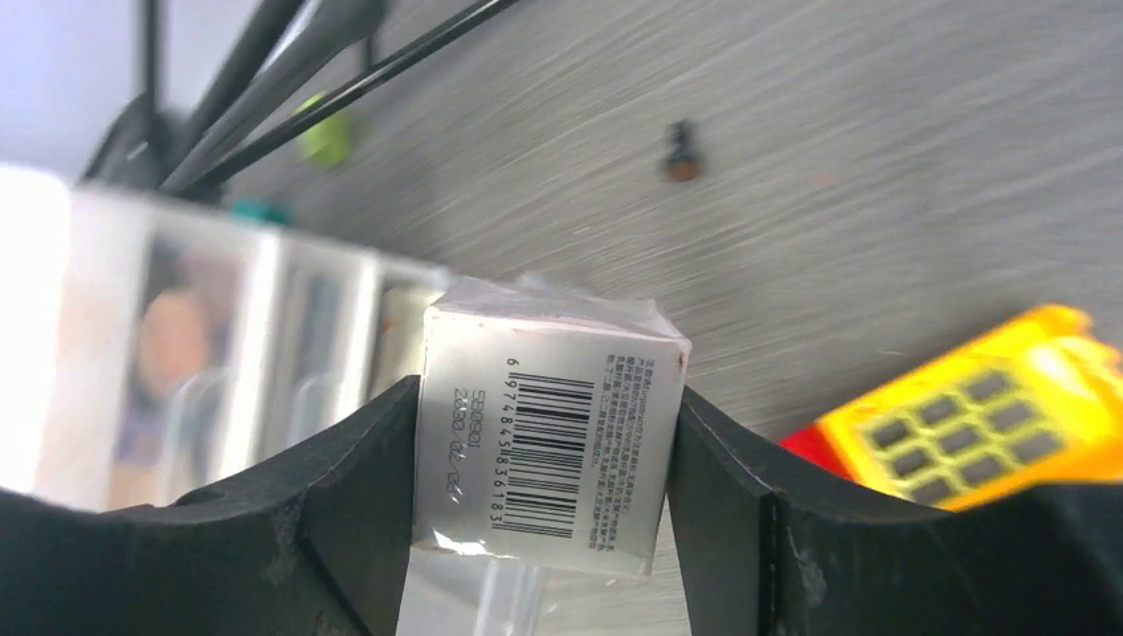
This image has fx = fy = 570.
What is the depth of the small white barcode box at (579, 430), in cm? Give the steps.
Actual size ≈ 5.4 cm
Edge pixels: (419, 411), (670, 442)
Apparent size = √((670 − 419)² + (442 − 411)²) = 253 px
Depth = focal length × actual size ÷ apparent size = 570 × 5.4 ÷ 253 = 12.2 cm
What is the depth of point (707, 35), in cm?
32.4
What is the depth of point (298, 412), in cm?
31.9
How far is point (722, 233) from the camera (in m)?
0.312
